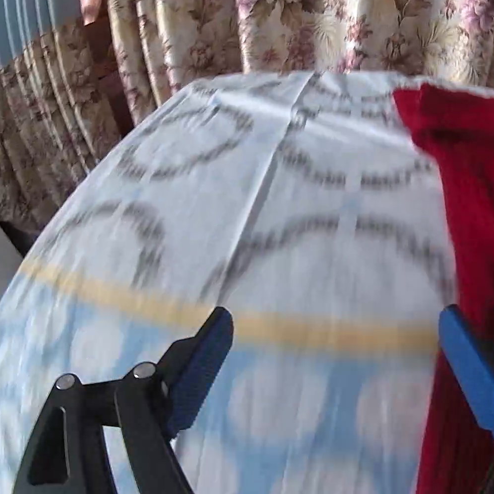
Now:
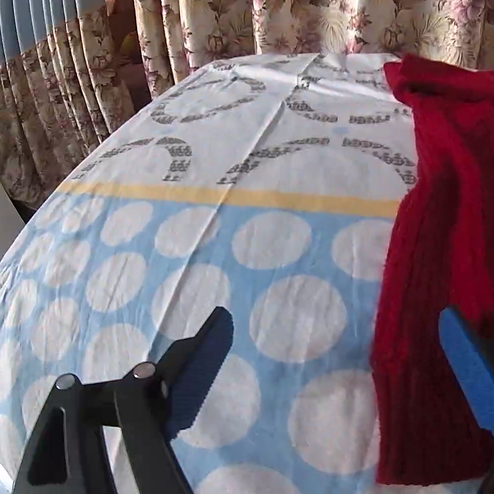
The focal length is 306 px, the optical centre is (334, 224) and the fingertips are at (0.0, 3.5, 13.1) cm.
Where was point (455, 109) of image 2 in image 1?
[488, 164]
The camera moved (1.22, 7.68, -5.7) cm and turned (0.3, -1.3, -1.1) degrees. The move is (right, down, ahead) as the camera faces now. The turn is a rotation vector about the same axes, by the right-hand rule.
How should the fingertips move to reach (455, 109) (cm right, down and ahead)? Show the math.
Match in image 1: (488, 164)
Lens distortion: too large to triangulate
Depth by eye ≈ 28.2 cm
Right of the camera ≈ 12.5 cm
Down from the camera ≈ -11.8 cm
From the fingertips = (right, down, depth) - fingertips = (12.5, -11.8, 28.2) - (0.0, 3.5, 13.1) = (12.5, -15.3, 15.1) cm
Between the fingers? no
